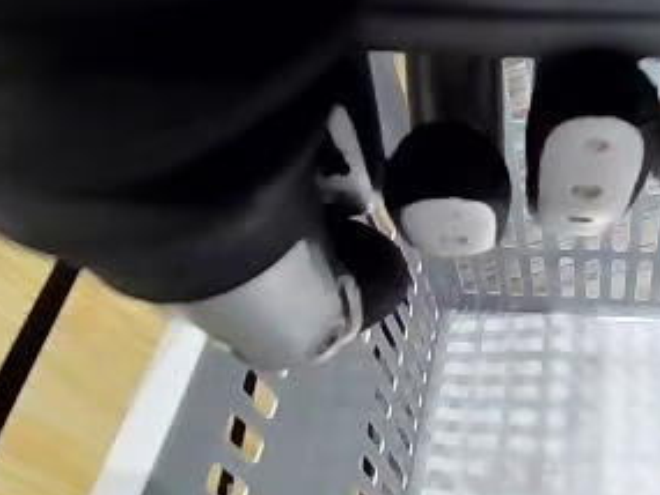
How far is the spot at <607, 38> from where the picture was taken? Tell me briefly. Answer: It's about 69 mm away.
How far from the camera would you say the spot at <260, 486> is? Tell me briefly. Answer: Roughly 217 mm from the viewpoint.
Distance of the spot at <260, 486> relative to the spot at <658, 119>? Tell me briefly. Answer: Looks like 175 mm.
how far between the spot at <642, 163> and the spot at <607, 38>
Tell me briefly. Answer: Estimated: 17 mm.
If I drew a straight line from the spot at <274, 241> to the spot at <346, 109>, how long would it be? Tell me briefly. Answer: The distance is about 19 mm.
